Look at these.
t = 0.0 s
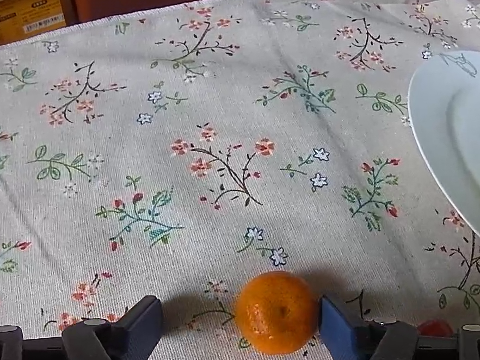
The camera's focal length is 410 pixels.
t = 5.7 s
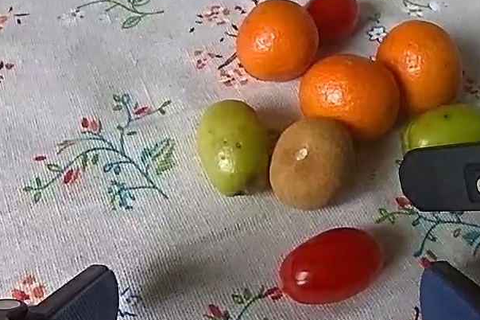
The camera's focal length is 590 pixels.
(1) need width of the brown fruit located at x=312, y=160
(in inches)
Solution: About 1.0 inches across.
